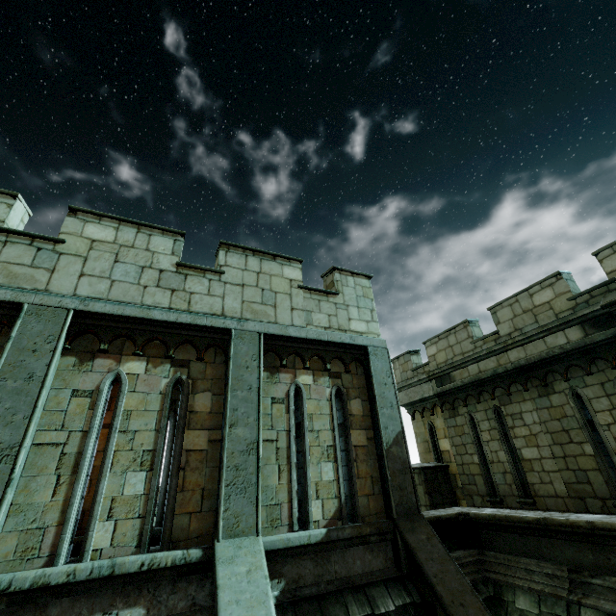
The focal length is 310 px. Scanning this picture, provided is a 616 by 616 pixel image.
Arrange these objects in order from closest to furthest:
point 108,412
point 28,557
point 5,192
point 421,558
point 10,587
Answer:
point 10,587 < point 28,557 < point 421,558 < point 5,192 < point 108,412

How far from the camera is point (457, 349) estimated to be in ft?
35.7

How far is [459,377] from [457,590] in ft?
22.6

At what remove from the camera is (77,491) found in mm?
4207

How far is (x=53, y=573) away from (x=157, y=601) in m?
1.32

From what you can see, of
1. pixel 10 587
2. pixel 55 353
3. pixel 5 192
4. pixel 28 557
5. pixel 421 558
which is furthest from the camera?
pixel 5 192

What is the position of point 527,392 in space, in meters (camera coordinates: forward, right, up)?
(8.80, 6.29, -2.41)

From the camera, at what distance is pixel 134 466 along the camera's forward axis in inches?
182

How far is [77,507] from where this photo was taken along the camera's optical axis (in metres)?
4.17

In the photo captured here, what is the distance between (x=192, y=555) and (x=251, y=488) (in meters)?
1.10

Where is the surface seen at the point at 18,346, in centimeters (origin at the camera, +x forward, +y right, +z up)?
(451, -424, -57)

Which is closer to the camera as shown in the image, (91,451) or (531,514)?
(91,451)

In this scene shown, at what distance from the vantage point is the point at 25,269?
5047 mm

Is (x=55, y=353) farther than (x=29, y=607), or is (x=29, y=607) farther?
(x=55, y=353)

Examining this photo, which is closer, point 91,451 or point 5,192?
point 91,451

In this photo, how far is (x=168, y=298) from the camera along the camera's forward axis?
583cm

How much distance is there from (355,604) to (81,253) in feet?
24.1

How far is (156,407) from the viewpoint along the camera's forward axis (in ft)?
16.8

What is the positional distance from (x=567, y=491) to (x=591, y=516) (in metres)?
3.42

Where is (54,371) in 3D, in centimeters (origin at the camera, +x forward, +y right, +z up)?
(471, -388, -96)

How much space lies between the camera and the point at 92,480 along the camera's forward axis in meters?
6.79

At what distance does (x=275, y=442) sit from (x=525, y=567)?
4.77m

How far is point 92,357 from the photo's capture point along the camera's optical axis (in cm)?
506
